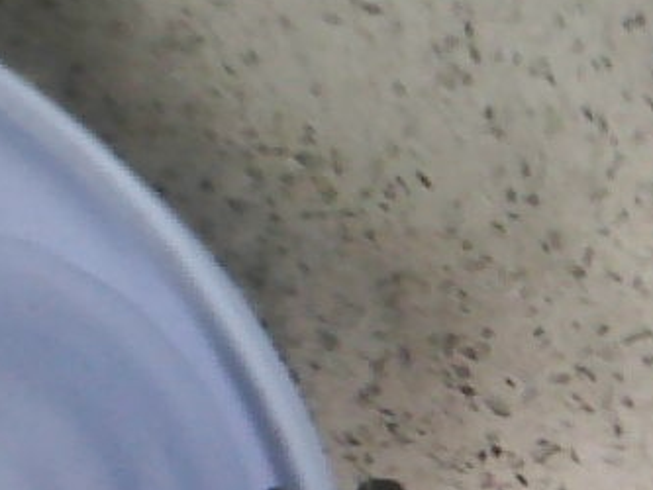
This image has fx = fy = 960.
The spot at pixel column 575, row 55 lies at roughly 0.156 meters from the camera.
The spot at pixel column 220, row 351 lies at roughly 0.148 meters from the camera.
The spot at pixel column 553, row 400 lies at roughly 0.154 meters from the camera.
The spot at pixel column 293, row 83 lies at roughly 0.161 meters from the camera.
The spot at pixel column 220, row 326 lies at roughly 0.149 meters from the camera.
